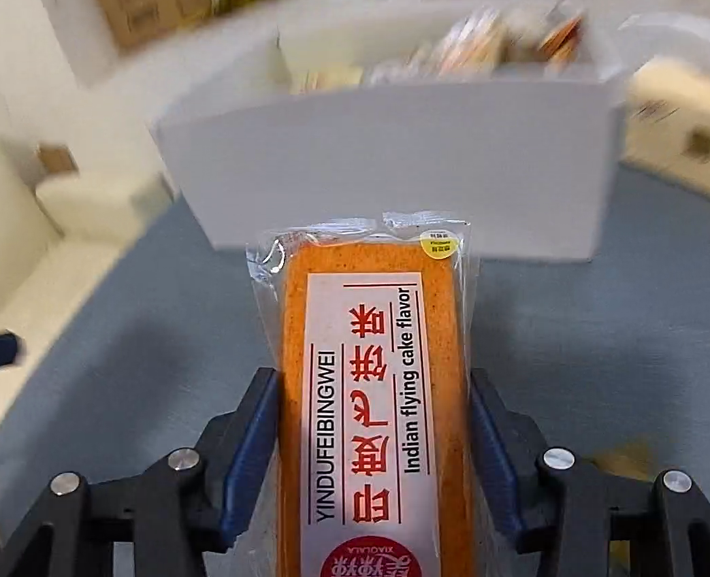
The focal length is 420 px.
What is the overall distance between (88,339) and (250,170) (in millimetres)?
200

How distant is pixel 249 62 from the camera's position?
343 mm

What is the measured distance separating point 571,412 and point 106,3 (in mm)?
1048

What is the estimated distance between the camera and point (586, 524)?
0.185 feet

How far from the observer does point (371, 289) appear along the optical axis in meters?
0.130

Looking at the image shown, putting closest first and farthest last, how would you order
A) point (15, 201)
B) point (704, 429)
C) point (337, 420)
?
point (337, 420), point (704, 429), point (15, 201)

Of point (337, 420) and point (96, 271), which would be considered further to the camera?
point (96, 271)

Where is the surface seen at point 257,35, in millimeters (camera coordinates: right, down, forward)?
(-132, -335, 474)

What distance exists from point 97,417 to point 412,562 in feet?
0.801

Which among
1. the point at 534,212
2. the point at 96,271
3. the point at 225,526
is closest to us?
the point at 225,526

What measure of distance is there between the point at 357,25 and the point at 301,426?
1.212ft

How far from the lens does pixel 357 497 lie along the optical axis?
0.100 meters

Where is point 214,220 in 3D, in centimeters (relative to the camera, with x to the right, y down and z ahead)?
(-10.8, -5.2, 30.6)

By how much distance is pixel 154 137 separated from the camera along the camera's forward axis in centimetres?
25.6

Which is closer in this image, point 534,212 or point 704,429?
point 704,429

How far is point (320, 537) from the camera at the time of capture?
3.73 inches

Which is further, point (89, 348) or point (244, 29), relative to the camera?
point (244, 29)

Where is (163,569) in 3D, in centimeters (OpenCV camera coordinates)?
(-3.1, 4.6, 5.1)

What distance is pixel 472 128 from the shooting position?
0.626ft

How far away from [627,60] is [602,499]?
0.427 m

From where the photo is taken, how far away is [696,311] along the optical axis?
18.5cm

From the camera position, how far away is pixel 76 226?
999 millimetres
